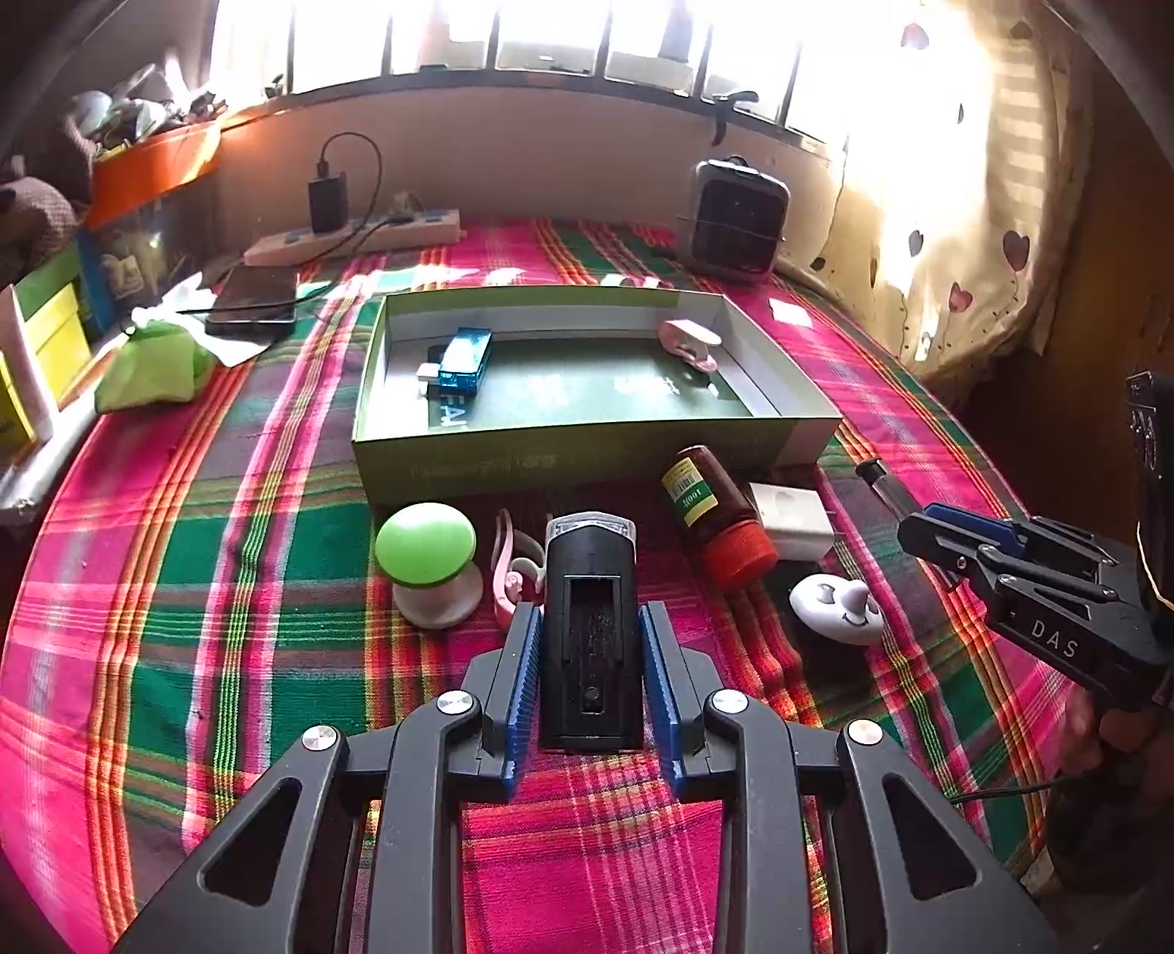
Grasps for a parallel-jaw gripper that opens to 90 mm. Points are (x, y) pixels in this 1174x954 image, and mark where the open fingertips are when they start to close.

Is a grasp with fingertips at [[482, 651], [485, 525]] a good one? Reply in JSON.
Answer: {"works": false, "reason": "slips"}

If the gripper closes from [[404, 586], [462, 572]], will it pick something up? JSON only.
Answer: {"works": false, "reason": "too_narrow"}

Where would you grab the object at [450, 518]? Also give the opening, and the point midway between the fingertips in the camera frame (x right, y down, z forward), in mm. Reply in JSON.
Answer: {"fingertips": [[361, 597], [505, 560]], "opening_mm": 56, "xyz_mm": [-55, 29, 155]}

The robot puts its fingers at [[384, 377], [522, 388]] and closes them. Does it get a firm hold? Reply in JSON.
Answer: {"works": false, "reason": "blocked"}

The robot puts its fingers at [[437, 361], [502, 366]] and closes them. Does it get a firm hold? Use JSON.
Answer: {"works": true}

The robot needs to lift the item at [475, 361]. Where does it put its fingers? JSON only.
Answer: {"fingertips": [[411, 366], [503, 371]]}

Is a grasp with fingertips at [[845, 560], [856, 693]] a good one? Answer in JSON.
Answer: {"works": true}

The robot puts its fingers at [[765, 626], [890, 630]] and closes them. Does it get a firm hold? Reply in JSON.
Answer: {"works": true}

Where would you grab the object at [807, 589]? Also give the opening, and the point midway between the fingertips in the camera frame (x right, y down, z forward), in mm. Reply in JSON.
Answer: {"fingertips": [[813, 667], [839, 570]], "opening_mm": 55, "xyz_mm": [102, 49, 167]}

